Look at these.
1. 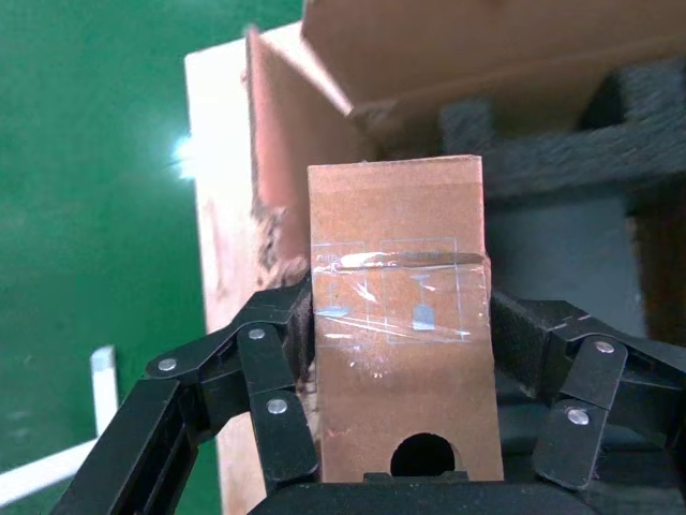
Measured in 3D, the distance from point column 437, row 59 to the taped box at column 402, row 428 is 0.22 m.
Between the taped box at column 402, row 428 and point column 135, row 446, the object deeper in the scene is the taped box at column 402, row 428.
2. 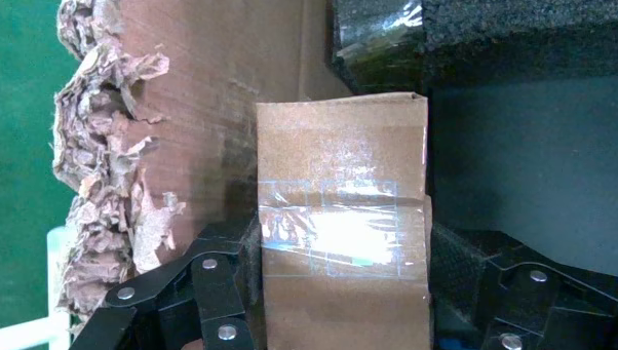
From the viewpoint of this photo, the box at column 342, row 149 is 0.14 m away.
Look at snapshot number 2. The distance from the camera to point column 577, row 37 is 0.23 m.
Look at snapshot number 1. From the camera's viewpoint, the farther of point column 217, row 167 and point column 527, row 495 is point column 217, row 167.
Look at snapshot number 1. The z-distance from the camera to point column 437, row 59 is 0.28 m.
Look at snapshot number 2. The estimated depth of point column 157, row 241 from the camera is 0.13 m.
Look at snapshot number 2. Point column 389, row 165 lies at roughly 0.14 m from the camera.
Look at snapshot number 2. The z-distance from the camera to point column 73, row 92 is 0.12 m.
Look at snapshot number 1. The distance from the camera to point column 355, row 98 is 0.31 m.
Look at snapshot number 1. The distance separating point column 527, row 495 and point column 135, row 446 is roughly 0.07 m.
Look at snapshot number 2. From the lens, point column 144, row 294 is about 0.11 m away.
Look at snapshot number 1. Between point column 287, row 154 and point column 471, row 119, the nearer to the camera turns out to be point column 287, row 154.
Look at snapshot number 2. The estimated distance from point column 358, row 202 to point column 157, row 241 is 0.06 m.
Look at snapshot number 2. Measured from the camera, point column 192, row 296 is 0.11 m away.
